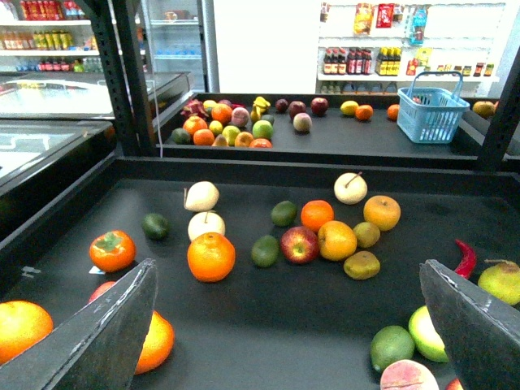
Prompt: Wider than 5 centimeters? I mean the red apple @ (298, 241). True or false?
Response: True

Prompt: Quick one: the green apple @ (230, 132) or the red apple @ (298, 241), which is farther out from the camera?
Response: green apple

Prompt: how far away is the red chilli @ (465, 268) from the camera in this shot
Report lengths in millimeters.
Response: 642

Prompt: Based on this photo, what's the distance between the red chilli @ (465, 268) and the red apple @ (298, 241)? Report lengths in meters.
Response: 0.336

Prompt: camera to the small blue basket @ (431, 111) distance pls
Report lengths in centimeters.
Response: 121.8

